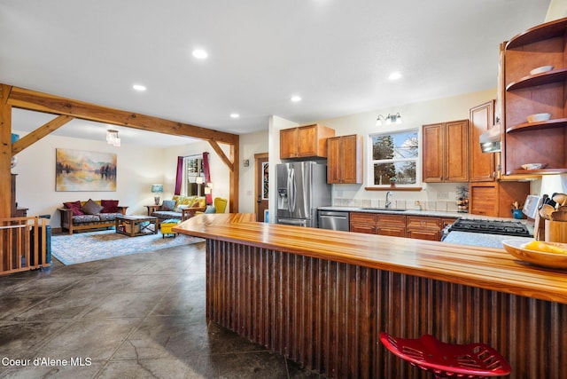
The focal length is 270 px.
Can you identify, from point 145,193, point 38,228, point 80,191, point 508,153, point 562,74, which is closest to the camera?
point 562,74

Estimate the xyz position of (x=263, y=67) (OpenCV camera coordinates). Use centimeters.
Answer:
(-24, -146, 325)

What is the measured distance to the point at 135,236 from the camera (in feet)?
21.3

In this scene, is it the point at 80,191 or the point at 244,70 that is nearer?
the point at 244,70

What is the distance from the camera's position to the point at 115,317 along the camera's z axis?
101 inches

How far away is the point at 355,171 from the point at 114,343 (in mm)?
3974

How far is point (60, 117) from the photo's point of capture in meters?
4.40

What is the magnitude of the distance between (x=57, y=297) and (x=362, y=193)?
4579mm

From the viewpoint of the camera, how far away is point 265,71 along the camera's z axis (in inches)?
132

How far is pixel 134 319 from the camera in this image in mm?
2508

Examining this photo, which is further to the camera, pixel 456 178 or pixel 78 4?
pixel 456 178

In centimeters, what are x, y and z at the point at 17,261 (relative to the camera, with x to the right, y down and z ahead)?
(-376, 101, 381)

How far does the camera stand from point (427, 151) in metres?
4.06

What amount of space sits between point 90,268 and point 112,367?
276 cm

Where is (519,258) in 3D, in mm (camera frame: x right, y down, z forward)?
(1027, 301, 1174)

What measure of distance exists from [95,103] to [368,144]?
4.78 meters

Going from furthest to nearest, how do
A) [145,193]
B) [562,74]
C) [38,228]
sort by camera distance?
[145,193] → [38,228] → [562,74]

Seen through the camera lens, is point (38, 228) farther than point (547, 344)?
Yes

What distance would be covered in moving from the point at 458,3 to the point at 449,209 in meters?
2.95

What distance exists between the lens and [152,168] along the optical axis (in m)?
9.50

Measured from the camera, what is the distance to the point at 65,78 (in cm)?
354

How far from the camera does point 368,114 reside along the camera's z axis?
4930 millimetres

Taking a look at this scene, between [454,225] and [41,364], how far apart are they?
3.78 metres
